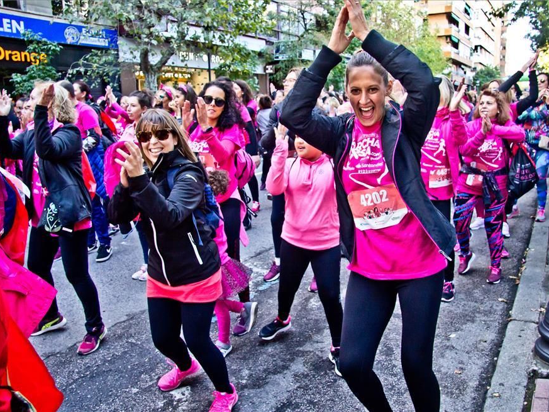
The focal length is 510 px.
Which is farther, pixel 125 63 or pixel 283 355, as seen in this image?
pixel 125 63

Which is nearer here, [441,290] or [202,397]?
[441,290]

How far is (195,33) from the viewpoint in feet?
45.2

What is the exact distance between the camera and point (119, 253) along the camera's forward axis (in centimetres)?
679

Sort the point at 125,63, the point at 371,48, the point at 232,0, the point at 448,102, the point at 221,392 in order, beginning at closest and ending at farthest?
the point at 371,48 < the point at 221,392 < the point at 448,102 < the point at 232,0 < the point at 125,63

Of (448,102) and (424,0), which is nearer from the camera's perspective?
(448,102)

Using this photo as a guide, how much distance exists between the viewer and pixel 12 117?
820 cm

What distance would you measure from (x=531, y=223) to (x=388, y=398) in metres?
5.52

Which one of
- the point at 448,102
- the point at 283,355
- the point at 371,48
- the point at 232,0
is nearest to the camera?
the point at 371,48

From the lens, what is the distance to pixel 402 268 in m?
2.46

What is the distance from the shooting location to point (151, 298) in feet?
10.2

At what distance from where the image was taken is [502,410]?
311 cm

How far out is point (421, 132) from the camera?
95.7 inches

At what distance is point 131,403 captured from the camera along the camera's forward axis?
11.0 ft

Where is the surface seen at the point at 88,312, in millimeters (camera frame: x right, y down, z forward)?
(-1481, 849, 4105)

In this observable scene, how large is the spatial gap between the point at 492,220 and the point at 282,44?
78.0 ft

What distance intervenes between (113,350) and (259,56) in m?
25.1

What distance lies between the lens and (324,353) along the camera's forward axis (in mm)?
3908

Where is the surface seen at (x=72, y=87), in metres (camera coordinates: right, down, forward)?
(-2.25, -1.32, 5.72)

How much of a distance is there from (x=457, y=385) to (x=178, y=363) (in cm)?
187

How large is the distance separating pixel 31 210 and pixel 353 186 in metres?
3.10

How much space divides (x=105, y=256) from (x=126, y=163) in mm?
4311

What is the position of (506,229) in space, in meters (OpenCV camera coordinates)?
(3.24, 0.33, 7.10)
